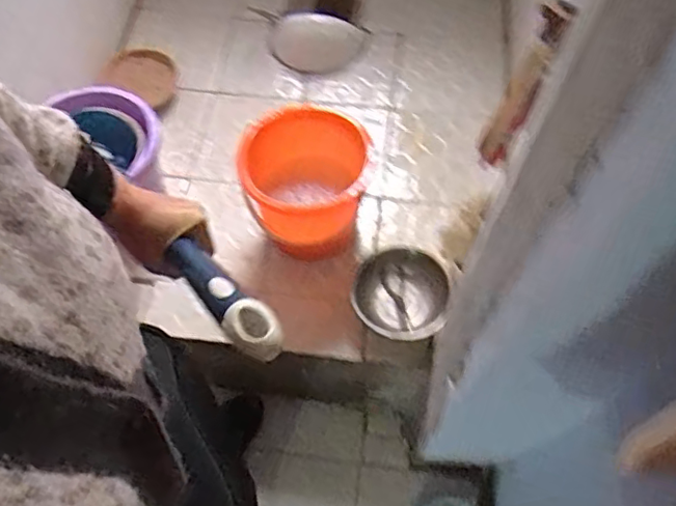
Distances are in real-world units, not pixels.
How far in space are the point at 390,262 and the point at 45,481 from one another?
1.003 metres

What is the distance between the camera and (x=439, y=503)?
1.227 meters

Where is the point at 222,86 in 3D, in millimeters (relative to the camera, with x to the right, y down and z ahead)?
(-280, -405, 1471)

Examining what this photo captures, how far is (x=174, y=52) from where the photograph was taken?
1497 millimetres

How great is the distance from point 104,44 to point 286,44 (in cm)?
43.0

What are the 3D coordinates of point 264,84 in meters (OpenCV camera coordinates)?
(-0.177, -0.406, 1.461)

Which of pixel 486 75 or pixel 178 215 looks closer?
pixel 178 215

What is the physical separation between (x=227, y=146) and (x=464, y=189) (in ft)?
1.748

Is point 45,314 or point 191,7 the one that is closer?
point 45,314

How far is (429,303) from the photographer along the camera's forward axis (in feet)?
3.783

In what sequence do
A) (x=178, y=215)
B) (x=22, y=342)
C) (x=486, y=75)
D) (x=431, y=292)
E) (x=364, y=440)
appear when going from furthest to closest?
(x=486, y=75), (x=364, y=440), (x=431, y=292), (x=178, y=215), (x=22, y=342)

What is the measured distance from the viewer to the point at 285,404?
132.7cm

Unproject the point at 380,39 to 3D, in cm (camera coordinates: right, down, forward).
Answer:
(10.6, -53.2, 152.1)

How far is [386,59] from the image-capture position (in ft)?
4.945

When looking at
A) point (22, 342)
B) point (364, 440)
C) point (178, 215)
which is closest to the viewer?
point (22, 342)

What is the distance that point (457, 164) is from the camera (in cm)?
132.9

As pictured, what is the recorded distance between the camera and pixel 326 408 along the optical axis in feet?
4.308

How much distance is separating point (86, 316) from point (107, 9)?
1356 millimetres

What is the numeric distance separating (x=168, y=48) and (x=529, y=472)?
1.257 m

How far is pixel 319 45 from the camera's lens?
1470 millimetres

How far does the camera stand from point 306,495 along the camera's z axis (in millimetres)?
1274

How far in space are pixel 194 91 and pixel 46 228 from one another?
1289 mm

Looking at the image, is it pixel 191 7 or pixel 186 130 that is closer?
pixel 186 130
